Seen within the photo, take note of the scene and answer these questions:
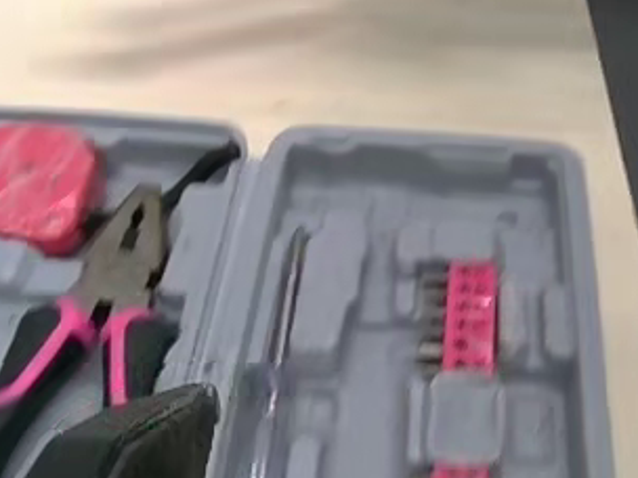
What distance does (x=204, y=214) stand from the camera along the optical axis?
303mm

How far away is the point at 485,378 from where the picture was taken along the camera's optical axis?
24.7 cm

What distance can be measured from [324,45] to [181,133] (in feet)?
0.314

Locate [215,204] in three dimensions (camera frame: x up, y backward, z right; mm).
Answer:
(12, -306, -36)

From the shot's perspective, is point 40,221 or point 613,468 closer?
point 613,468

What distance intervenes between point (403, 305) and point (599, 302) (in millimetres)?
71

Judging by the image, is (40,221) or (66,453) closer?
(66,453)

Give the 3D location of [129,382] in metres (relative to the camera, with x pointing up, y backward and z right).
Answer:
(-0.044, -0.254, -0.057)

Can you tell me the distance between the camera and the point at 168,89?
37.7 centimetres

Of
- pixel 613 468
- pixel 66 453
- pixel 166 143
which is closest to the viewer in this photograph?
pixel 66 453

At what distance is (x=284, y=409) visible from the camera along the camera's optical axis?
0.251 m

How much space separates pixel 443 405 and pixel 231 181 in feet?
0.394

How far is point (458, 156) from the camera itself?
31.4 centimetres

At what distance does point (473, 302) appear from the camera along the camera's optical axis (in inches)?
10.53

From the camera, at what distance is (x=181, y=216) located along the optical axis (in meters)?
0.315

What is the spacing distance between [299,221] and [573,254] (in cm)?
9.9

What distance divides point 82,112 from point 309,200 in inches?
3.79

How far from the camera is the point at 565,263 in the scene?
27.8 cm

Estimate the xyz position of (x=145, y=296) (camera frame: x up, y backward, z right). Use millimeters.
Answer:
(-20, -281, -56)

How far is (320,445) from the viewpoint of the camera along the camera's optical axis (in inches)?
9.55

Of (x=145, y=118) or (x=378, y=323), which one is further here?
(x=145, y=118)

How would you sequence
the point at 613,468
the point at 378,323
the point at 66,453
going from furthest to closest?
1. the point at 378,323
2. the point at 613,468
3. the point at 66,453

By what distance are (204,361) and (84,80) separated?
180mm
